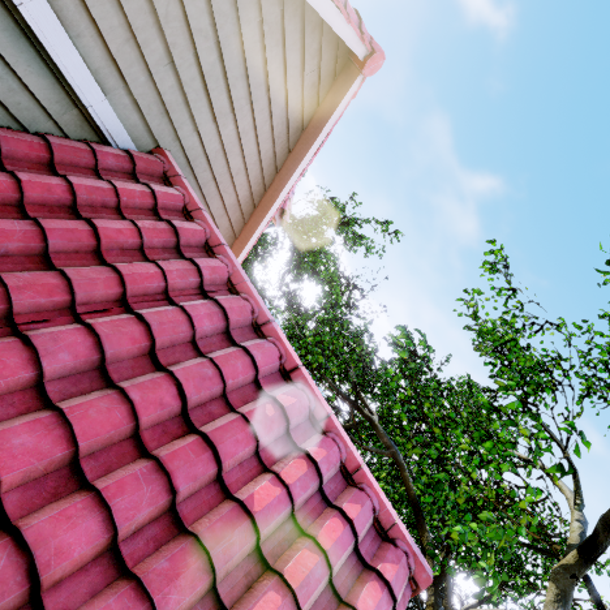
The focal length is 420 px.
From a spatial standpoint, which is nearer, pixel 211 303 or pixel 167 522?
pixel 167 522

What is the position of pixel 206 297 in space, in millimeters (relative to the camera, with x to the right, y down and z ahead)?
(-982, -69, 4118)

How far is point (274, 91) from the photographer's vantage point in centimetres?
519

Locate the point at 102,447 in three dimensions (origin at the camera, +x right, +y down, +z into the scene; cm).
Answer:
(-131, 92, 268)

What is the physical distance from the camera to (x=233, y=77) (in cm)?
465

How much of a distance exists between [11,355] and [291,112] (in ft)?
15.1

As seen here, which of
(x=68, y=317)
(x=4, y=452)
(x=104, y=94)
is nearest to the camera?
(x=4, y=452)

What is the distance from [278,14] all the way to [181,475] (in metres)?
4.42

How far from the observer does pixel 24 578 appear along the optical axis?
206 centimetres

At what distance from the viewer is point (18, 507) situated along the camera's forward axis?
224 cm

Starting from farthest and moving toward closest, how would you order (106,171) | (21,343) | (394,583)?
(106,171)
(394,583)
(21,343)

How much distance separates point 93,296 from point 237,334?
1.35 meters

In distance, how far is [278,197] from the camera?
22.9ft

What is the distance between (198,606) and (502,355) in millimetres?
7145

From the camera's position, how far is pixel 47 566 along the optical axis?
2.12 m

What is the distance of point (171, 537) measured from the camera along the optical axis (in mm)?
2655

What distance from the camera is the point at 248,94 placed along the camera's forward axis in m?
5.00

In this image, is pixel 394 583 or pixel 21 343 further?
pixel 394 583

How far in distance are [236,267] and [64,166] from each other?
186 cm

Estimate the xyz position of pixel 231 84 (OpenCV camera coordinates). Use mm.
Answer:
(-839, -2487, 4699)

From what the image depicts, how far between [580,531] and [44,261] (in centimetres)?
894

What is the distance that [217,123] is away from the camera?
511cm

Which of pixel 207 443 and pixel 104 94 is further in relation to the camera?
pixel 104 94
